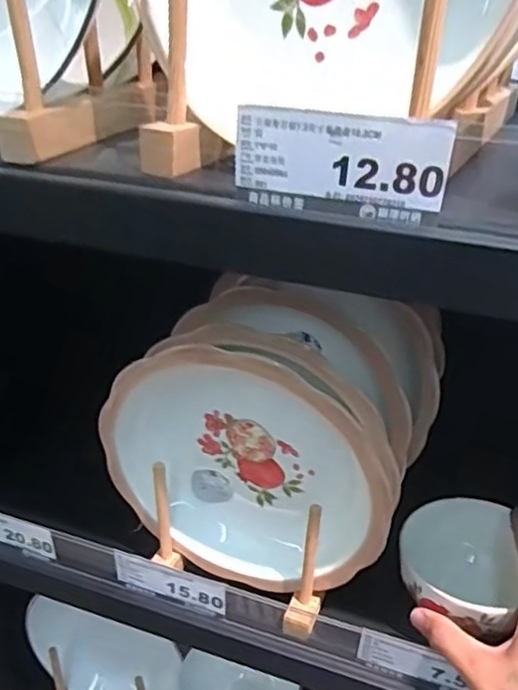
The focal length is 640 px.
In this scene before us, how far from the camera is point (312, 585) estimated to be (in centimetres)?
43.5

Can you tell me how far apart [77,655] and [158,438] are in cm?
38.4

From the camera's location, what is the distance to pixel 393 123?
0.919 ft

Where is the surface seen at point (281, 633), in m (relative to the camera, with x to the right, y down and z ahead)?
(0.017, 0.212, 0.435)

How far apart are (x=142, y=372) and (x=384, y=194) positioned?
18.7 centimetres

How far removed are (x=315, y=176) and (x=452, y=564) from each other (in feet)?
1.005

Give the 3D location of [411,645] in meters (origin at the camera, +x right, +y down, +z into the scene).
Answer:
(0.101, 0.200, 0.394)

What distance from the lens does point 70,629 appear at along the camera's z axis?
2.182 ft

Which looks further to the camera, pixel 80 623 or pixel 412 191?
pixel 80 623

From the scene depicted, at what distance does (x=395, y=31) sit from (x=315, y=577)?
32.1 cm

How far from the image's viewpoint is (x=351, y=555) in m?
0.416

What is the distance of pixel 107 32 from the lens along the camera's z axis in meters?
0.408

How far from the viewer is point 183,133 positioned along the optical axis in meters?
0.334

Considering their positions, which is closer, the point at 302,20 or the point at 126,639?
the point at 302,20

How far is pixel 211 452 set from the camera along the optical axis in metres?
0.455

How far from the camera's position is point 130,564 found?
18.12 inches

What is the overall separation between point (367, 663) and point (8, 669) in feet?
1.405

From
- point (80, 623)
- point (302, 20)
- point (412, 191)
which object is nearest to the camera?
point (412, 191)

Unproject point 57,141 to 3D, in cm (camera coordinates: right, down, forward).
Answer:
(-10.6, -10.0, 36.2)

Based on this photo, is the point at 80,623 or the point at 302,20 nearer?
the point at 302,20

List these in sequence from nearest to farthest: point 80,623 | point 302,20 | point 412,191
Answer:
point 412,191 < point 302,20 < point 80,623

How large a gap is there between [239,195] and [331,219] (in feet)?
0.144

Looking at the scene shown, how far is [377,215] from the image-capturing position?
295 millimetres
